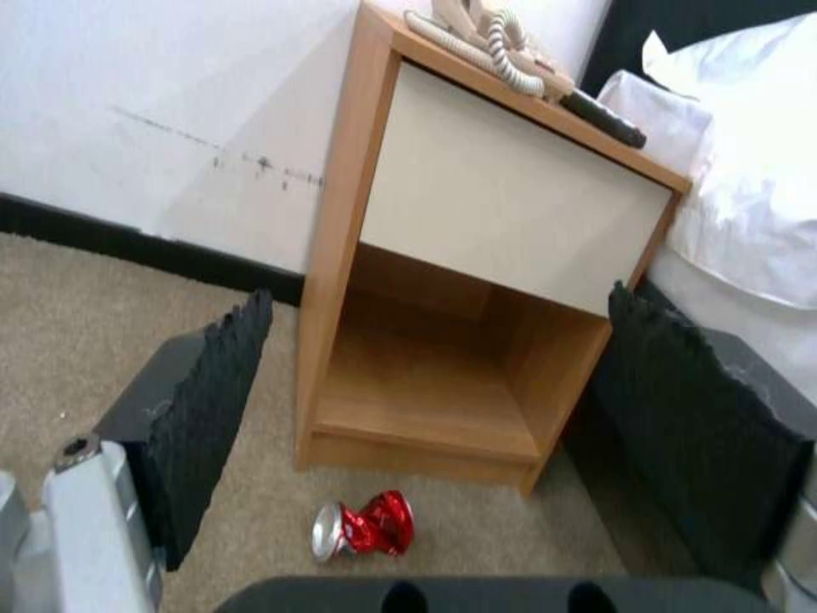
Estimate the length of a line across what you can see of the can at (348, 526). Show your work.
Actual size ~ 13.0 cm
Opposite edges: (311, 530), (413, 521)
Size in the image = sqrt((413 - 311)**2 + (530 - 521)**2) = 102 px
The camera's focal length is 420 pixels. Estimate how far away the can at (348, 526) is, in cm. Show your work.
Depth = focal length * actual size / size in the image = 420 * 13.0 / 102 = 53.5 cm
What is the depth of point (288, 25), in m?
0.641
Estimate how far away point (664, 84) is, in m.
0.617
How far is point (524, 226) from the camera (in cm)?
48.0
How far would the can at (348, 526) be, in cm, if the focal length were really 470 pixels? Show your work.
Depth = focal length * actual size / size in the image = 470 * 13.0 / 102 = 59.9 cm
